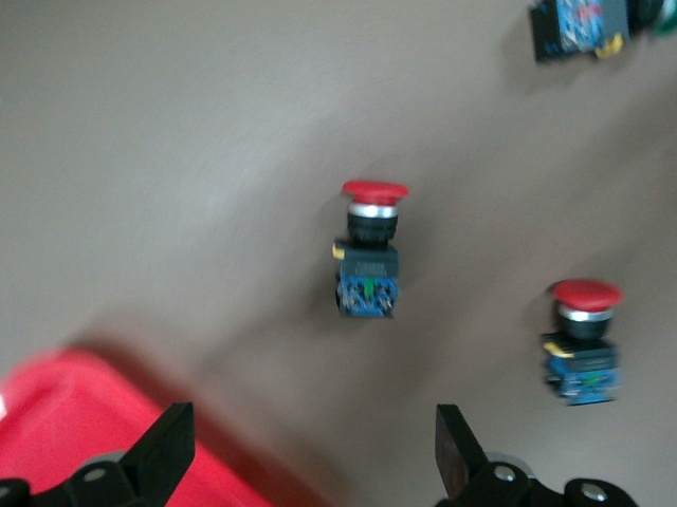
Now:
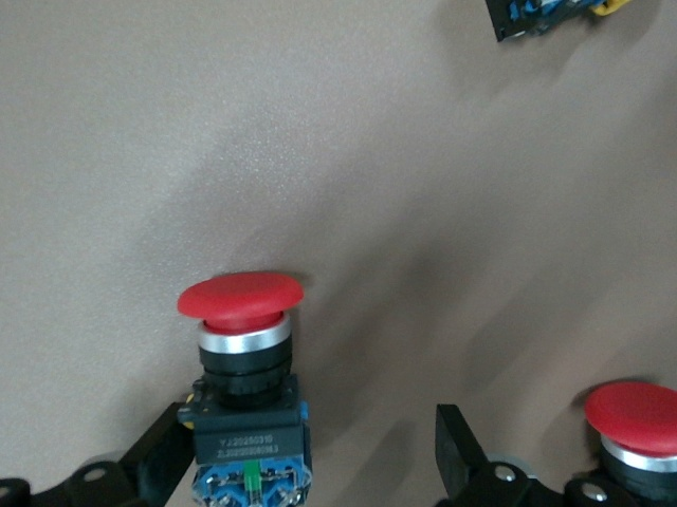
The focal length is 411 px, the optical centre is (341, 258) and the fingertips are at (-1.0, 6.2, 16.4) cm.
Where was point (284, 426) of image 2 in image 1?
[390, 261]
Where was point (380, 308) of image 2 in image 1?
[442, 215]
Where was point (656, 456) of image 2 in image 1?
[594, 312]
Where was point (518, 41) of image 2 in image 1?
[547, 64]
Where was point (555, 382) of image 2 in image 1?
[538, 275]
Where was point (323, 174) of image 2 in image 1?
[420, 131]
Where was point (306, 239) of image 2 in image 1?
[407, 167]
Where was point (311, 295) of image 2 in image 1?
[406, 198]
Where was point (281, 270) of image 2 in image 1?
[389, 182]
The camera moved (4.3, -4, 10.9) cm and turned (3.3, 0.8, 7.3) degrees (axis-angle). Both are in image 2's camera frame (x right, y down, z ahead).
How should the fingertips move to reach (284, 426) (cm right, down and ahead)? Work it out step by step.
In image 1: (390, 261)
Lens distortion: small
With the camera's turn undone = (390, 261) rotated by (-3.3, -0.8, -7.3) degrees = (386, 279)
Disparity in y = 279 - 426 = -147 px
Pixels from centre = 279 - 258 = 21 px
Depth = (focal length × move down - pixels from centre × move ahead) / disparity = (411 × (-4) - 21 × 10.9) / (-147) = (-1644 - 228.9) / (-147) = -1872.9 / (-147) = 12.7 cm
Right of the camera = (x - centre x) × depth / focal length = (284 - 341) × 12.7 / 411 = -1.8 cm
Down from the camera = (y - centre y) × depth / focal length = (426 - 258) × 12.7 / 411 = 5.2 cm
Offset = (right, down, depth) - fingertips = (-1.8, 5.2, 12.7) - (-1.0, 6.2, 16.4) = (-0.8, -1.0, -3.7) cm
Is that point where the fingertips would close? maybe
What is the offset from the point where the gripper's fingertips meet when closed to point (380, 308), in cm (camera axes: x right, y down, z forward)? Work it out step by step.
In image 1: (442, 215)
Lens distortion: small
With the camera's turn undone = (442, 215) rotated by (-3.3, -0.8, -7.3) degrees = (431, 227)
Disparity in y = 227 - 308 = -81 px
Pixels from centre = 227 - 258 = -31 px
Depth = (focal length × move down - pixels from centre × move ahead) / disparity = (411 × (-4) - (-31) × 10.9) / (-81) = (-1644 - (-337.9)) / (-81) = -1306.1 / (-81) = 16.1 cm
Right of the camera = (x - centre x) × depth / focal length = (380 - 341) × 16.1 / 411 = 1.5 cm
Down from the camera = (y - centre y) × depth / focal length = (308 - 258) × 16.1 / 411 = 2.0 cm
Offset = (right, down, depth) - fingertips = (1.5, 2.0, 16.1) - (-1.0, 6.2, 16.4) = (2.5, -4.2, -0.3) cm
Is that point where the fingertips would close? no
